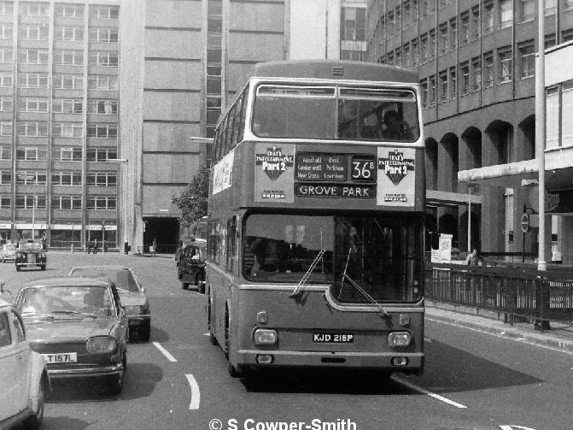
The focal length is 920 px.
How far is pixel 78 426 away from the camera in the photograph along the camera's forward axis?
9.00 meters

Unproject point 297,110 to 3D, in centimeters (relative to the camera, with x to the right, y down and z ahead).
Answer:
(14, -130, 1153)

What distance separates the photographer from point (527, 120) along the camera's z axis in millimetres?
54382

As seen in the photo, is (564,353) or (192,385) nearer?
(192,385)

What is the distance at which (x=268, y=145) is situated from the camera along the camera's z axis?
11.4 m

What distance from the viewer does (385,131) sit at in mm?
11518

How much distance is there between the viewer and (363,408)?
10350mm

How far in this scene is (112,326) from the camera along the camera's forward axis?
11.3 meters

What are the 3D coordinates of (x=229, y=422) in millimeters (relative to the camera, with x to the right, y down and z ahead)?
(-574, 2083, 9251)

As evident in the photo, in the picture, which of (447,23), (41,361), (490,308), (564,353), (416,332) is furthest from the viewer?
(447,23)

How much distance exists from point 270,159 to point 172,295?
2186 cm

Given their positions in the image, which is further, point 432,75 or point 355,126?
point 432,75

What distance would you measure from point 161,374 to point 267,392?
7.08ft

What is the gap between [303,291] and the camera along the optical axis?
37.0 feet

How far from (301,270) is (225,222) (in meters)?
2.66

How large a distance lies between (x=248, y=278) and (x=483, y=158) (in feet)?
161

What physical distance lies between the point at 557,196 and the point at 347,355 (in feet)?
94.6

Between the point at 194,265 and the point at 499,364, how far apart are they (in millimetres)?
21447

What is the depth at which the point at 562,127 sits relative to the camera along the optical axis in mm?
36562

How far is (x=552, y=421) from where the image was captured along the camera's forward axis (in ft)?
32.3

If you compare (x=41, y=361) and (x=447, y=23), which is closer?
(x=41, y=361)

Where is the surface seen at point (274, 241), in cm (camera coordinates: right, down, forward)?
(-15, 33, 1141)

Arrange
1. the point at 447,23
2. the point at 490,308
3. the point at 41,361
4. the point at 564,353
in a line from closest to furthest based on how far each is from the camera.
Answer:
the point at 41,361, the point at 564,353, the point at 490,308, the point at 447,23
